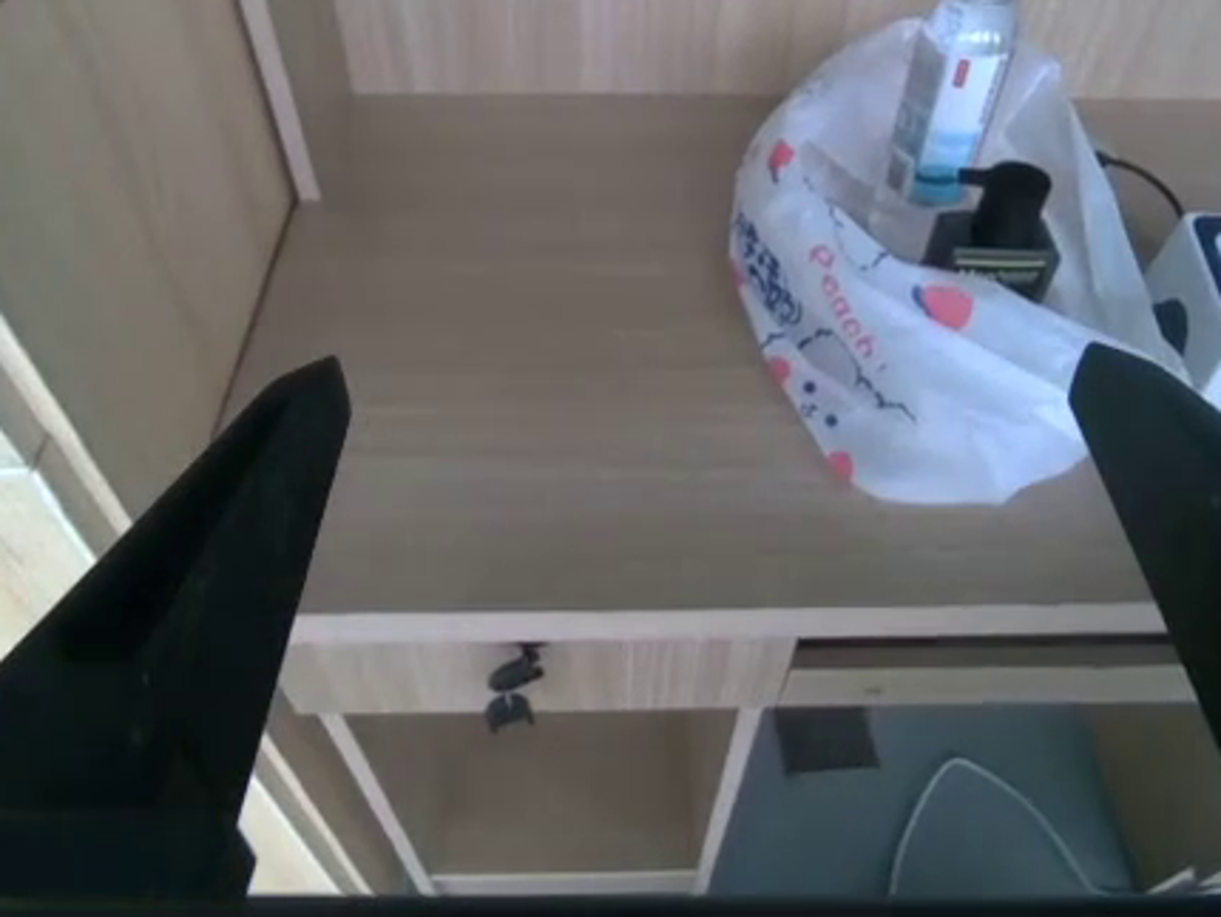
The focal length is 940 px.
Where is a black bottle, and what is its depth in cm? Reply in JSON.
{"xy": [989, 239], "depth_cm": 47.0}
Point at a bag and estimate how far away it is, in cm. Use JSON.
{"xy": [918, 361], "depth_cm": 44.9}
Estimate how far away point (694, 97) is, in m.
0.699
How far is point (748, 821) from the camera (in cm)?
104.6
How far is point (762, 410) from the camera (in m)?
0.515
